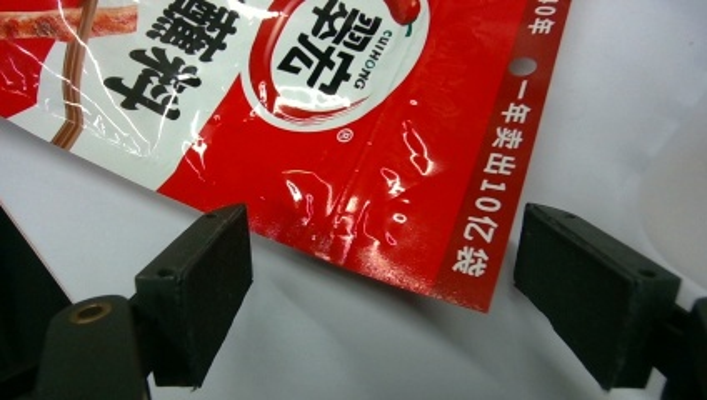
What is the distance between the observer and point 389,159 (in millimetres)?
110

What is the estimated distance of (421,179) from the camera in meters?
0.105

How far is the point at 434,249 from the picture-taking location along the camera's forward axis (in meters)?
0.094

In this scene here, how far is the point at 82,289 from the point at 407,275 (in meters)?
0.101

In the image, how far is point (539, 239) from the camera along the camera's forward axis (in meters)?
0.081

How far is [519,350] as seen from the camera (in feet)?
0.323

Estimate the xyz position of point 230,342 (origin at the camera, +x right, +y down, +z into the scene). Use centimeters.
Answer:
(-3.5, 4.1, 10.4)

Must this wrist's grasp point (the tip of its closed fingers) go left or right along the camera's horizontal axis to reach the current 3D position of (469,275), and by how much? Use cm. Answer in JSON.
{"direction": "right", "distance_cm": 1.9}

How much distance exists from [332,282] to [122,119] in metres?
0.090

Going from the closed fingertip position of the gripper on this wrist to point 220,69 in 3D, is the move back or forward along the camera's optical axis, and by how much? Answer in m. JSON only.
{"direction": "forward", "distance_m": 0.019}

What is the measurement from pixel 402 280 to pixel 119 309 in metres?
0.061

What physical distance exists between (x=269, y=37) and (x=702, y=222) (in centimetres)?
15.6

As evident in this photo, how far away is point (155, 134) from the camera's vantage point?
0.399ft

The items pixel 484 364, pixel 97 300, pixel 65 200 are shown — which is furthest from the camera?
pixel 65 200

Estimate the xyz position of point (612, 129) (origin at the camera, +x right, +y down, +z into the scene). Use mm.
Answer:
(87, -23, 120)

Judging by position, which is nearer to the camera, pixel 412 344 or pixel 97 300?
pixel 97 300

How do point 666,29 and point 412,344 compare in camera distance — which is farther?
point 666,29

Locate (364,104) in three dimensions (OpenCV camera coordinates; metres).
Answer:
(0.004, -0.032, 0.121)

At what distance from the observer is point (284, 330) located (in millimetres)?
104

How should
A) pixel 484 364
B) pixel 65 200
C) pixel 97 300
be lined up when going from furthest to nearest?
pixel 65 200 > pixel 484 364 > pixel 97 300

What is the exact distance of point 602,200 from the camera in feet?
0.367

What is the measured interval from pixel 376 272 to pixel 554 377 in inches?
2.21

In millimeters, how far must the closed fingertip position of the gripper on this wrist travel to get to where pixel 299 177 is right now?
29

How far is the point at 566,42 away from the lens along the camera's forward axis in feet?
0.435

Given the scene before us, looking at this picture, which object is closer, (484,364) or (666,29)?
(484,364)

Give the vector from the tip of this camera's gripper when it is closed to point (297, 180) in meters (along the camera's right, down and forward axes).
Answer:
(-0.026, -0.012, 0.000)

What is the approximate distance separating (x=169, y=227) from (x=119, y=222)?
0.058 feet
